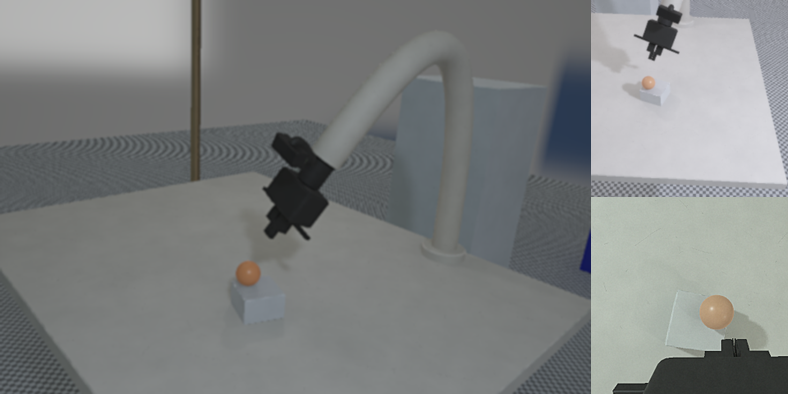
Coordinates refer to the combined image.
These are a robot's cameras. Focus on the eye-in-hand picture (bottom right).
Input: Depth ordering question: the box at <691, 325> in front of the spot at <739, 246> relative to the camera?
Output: yep
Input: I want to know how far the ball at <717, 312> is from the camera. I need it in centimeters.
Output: 18.5
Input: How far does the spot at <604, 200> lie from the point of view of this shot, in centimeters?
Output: 27.4
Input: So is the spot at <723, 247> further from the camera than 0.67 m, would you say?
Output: nope
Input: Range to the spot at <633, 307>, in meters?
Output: 0.255
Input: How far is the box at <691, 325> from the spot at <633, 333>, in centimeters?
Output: 8.1
